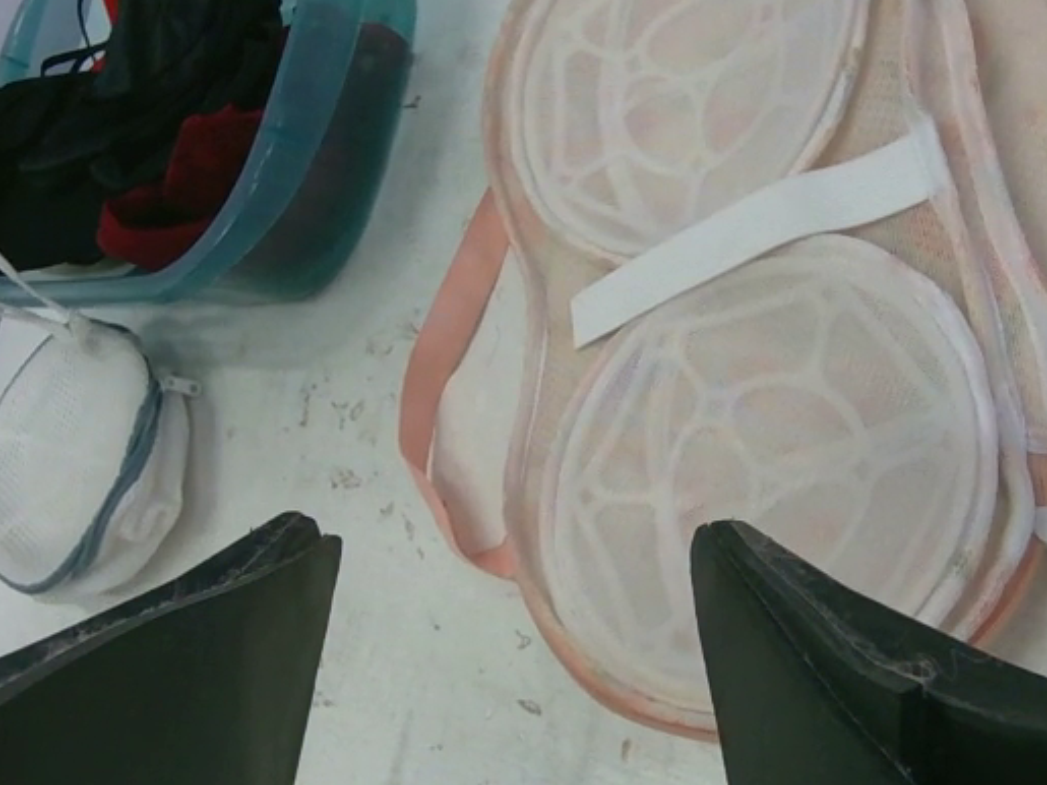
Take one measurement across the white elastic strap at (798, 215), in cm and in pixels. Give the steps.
True size: about 13.9 cm
Edges: (572, 317), (940, 151)
Size in the image = sqrt((940 - 572)^2 + (317 - 151)^2) = 404 px
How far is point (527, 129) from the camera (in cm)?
36.2
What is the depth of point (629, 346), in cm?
31.7
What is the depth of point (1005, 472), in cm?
22.4
